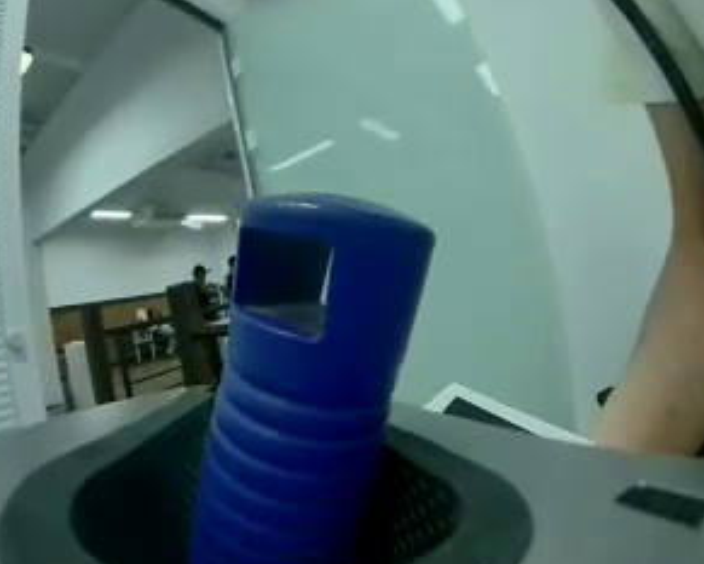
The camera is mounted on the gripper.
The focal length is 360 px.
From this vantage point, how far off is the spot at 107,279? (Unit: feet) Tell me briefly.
Approximately 13.0 feet.
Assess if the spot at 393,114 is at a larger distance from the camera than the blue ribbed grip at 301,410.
yep
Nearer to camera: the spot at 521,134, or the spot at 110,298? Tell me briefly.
The nearer one is the spot at 521,134.
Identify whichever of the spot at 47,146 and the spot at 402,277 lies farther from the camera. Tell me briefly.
Probably the spot at 47,146.
